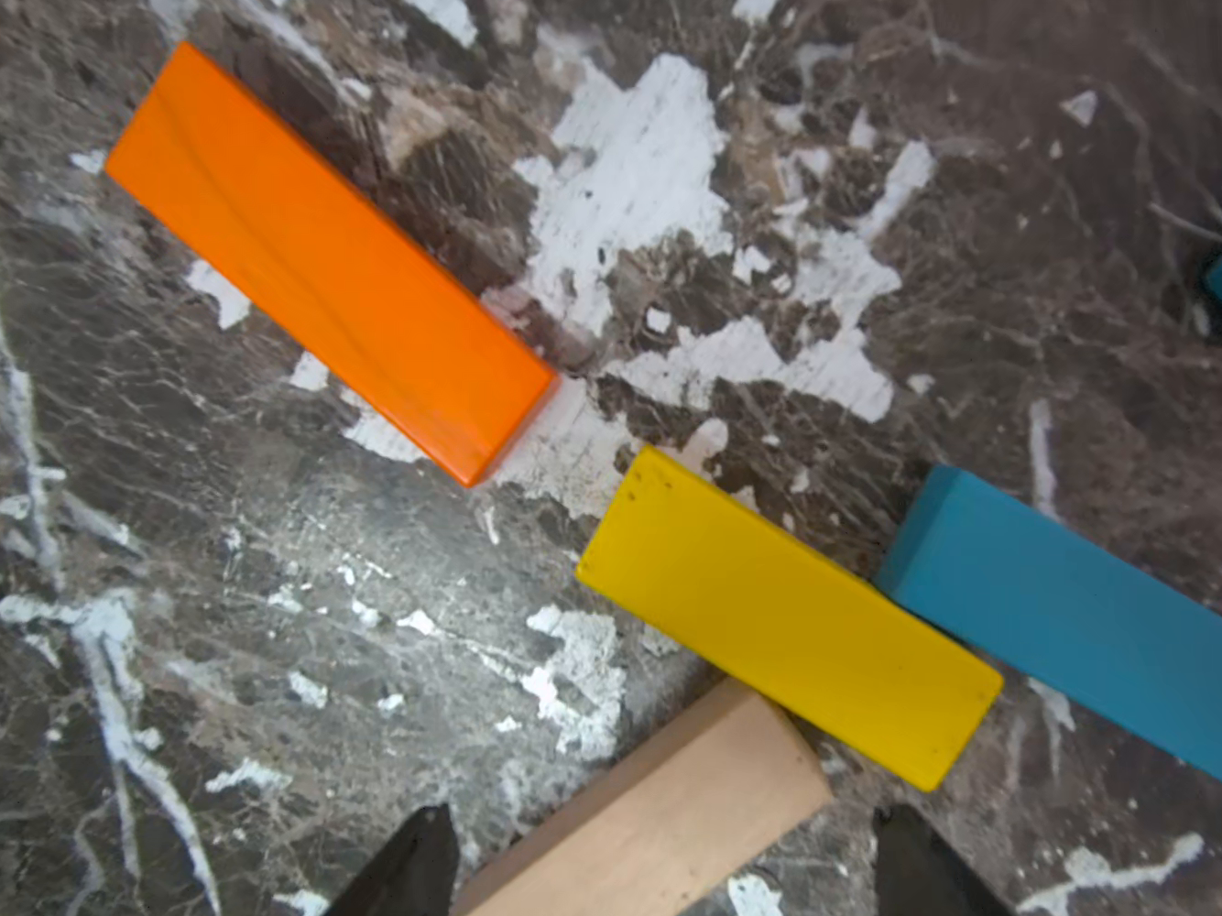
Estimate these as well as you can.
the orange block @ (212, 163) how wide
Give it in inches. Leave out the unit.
1.1
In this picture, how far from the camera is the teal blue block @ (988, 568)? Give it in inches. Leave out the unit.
5.0
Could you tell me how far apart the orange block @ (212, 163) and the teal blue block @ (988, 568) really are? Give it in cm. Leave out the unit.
17.1
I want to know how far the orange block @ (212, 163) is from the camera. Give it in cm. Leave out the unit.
11.8
